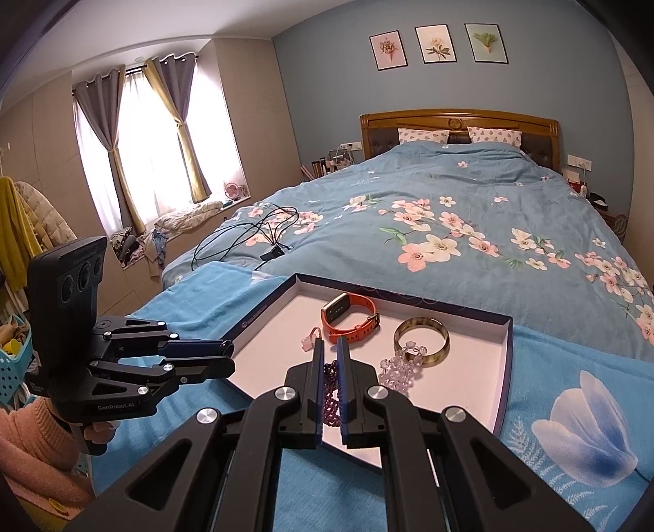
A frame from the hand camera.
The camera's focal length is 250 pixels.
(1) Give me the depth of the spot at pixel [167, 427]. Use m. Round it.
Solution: Roughly 0.2 meters
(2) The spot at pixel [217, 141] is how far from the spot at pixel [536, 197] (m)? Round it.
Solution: Roughly 2.7 meters
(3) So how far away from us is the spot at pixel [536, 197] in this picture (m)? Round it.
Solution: Roughly 0.8 meters
